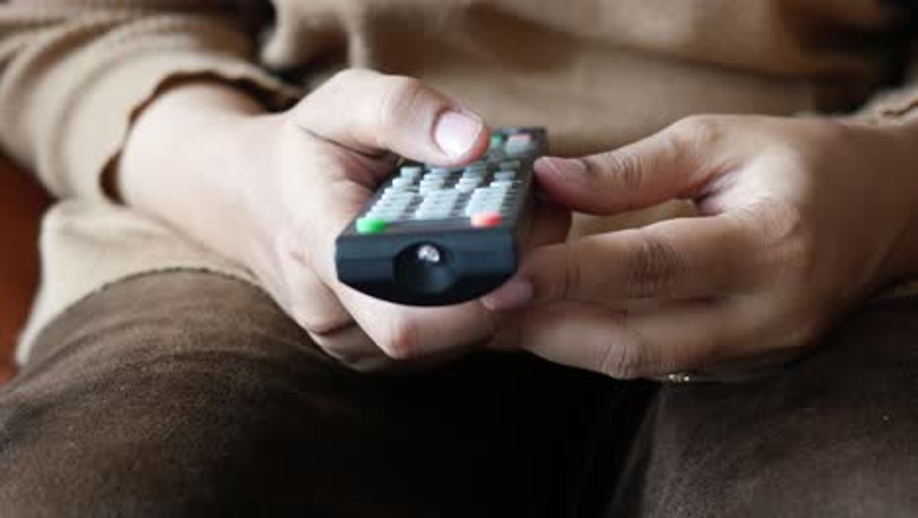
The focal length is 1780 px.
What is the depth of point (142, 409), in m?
0.58
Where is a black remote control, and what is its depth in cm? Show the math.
Position in the image: (444, 226)
Endpoints: (348, 285), (546, 150)
Size in pixels = sqrt((546 - 348)^2 + (285 - 150)^2) = 240 px
Real size: about 7.0 cm
Depth = focal length * real size / size in pixels = 1780 * 7.0 / 240 = 51.9 cm
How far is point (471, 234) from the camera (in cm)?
50.9
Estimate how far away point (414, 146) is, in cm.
57.7
